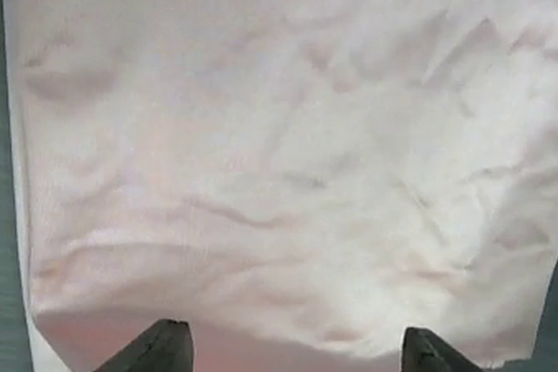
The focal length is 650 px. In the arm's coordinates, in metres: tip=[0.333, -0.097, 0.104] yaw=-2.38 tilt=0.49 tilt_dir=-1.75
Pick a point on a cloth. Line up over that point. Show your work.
Cloth: pixel (312, 85)
Going straight down, the gripper lands at: (181, 159)
Gap right in the image ≈ 0.050 m
Gap up in the image ≈ 0.020 m
Image right, in the arm's axes = (cos(yaw), sin(yaw)) = (cos(-2.38), sin(-2.38)) = (-0.724, -0.690)
Image up, in the arm's axes = (-sin(yaw), cos(yaw)) = (0.690, -0.724)
Move = gap right × image right + gap up × image up = 0.050 × (-0.724, -0.690) + 0.020 × (0.690, -0.724) = (-0.022, -0.049) m
Goal = tip + move = (0.333, -0.097) + (-0.022, -0.049) = (0.311, -0.146) m
Distance to move = √((-0.022)² + (-0.049)²) = 0.054 m
Lined up to begin with (within 0.02 m)? 0.054 ≥ 0.02, so no
